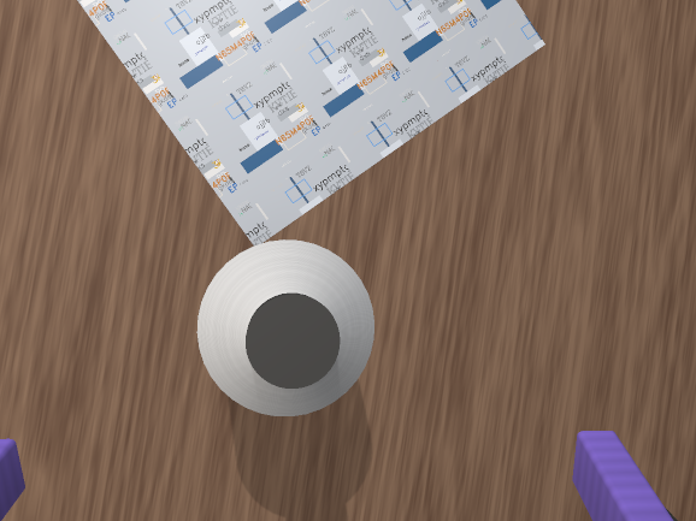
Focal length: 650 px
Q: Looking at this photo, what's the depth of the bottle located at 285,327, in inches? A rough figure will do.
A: Approx. 8 inches
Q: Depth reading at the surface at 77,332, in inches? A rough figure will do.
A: Approx. 14 inches
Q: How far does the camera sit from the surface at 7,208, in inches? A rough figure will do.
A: Approx. 14 inches
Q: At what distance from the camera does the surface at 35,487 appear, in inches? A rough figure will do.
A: Approx. 14 inches
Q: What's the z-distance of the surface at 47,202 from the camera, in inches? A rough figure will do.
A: Approx. 14 inches
